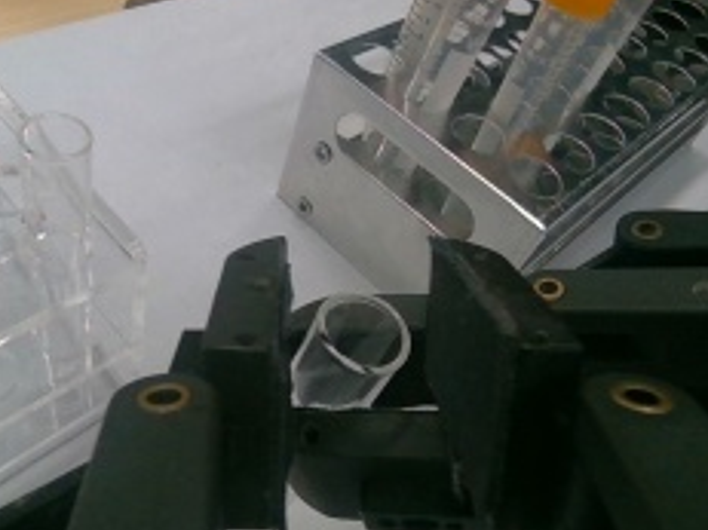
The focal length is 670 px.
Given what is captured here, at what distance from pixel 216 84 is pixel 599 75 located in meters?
0.176

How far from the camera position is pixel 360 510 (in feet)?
0.357

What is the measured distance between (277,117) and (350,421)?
25.5cm

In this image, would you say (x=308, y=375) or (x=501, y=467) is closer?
(x=501, y=467)

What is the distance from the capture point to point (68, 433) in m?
0.201

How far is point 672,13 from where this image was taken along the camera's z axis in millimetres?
340

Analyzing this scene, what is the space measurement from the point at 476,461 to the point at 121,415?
0.140 ft

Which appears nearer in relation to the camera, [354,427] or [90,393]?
[354,427]

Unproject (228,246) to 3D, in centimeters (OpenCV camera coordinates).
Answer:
(-5.2, -0.7, 26.8)

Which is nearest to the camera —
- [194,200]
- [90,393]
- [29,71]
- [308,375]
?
[308,375]

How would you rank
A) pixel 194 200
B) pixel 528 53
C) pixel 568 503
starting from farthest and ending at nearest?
pixel 194 200
pixel 528 53
pixel 568 503

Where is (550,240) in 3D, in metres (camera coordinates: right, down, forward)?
(0.065, -0.008, 0.230)

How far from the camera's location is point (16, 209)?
0.163m

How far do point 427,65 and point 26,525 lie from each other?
197mm

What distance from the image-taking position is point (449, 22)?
21.6 centimetres

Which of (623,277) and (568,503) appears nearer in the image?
(568,503)

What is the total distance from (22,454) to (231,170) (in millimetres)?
152

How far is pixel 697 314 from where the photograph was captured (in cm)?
11.4

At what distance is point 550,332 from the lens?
75mm

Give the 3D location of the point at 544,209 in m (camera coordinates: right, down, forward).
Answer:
(0.059, -0.017, 0.216)

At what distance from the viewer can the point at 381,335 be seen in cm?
10.7

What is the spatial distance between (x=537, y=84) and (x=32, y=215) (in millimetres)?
162

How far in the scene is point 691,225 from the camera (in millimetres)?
128
